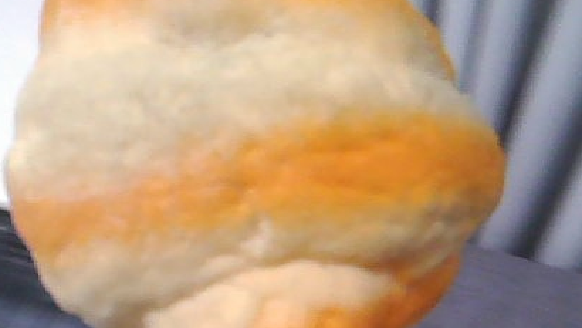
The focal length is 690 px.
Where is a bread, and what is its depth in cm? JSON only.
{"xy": [256, 172], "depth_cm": 8.9}
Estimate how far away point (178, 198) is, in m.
0.09
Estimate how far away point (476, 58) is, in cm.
50.9
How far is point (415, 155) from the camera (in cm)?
9.5
